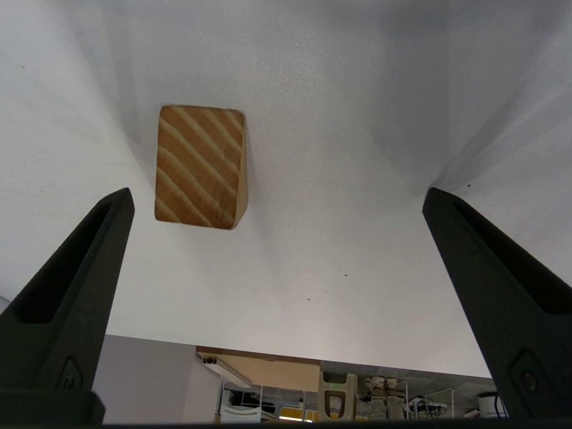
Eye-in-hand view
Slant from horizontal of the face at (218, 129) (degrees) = 44
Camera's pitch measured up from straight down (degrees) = 56
